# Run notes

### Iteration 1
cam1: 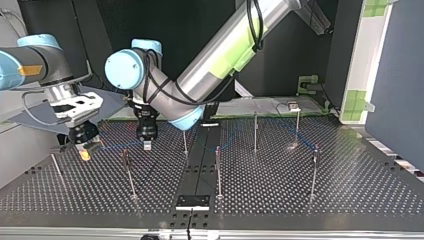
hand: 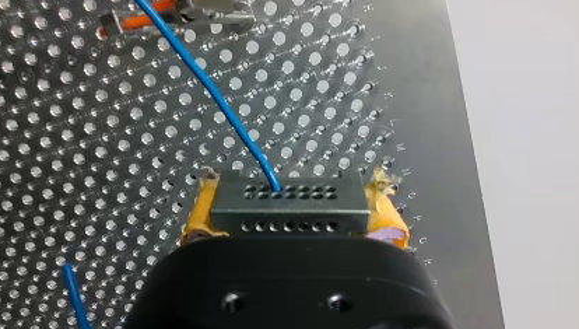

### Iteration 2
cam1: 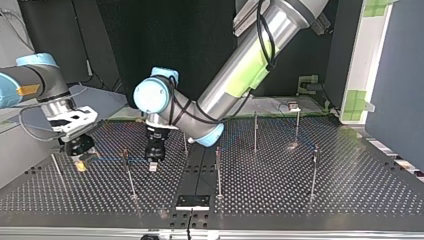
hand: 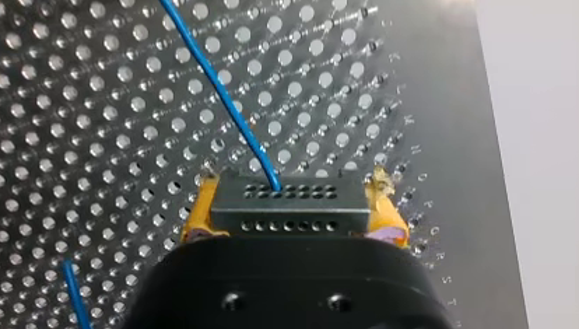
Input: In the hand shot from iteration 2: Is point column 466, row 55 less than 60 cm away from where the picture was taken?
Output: Yes
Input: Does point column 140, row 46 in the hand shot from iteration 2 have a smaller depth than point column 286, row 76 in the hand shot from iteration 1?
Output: Yes
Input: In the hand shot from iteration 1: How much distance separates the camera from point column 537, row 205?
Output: ~35.2 cm
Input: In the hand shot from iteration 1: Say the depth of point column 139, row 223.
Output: ~34.7 cm
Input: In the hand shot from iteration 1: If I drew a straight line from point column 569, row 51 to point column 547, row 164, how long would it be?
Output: ~8.8 cm
